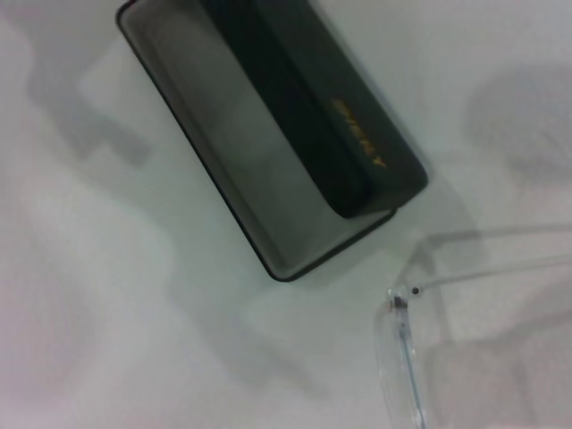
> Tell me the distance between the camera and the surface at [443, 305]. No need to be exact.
I'd estimate 23 centimetres.
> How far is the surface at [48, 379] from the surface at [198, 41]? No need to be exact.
My estimate is 17 centimetres.
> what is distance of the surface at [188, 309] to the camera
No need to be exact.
About 25 centimetres from the camera.
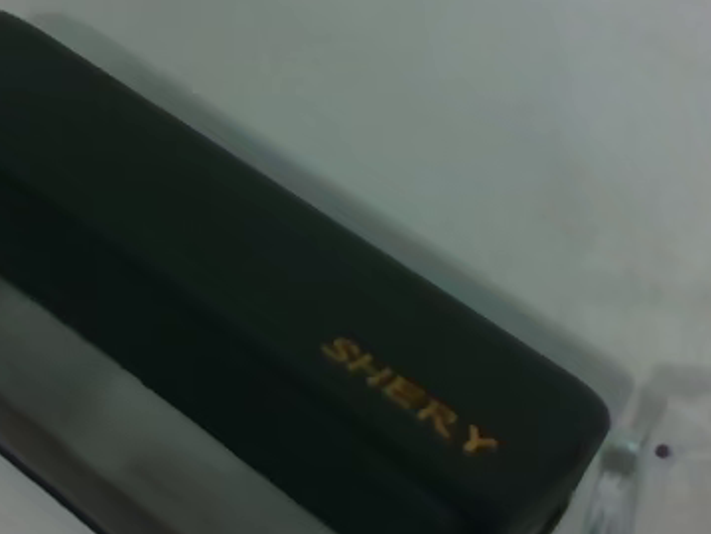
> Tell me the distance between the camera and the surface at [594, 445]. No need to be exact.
I'd estimate 22 centimetres.
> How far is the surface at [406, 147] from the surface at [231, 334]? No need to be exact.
My estimate is 8 centimetres.
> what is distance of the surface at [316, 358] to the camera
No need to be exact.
About 20 centimetres from the camera.
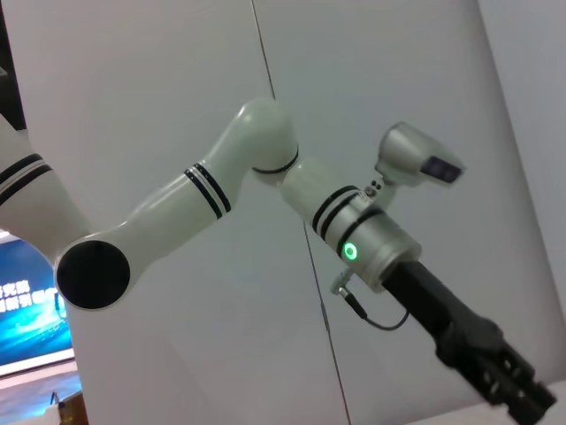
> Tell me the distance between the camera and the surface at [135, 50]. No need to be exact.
I'd estimate 83 centimetres.
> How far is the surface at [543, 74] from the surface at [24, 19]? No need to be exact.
My estimate is 78 centimetres.
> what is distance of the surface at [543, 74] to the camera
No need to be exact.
About 78 centimetres from the camera.
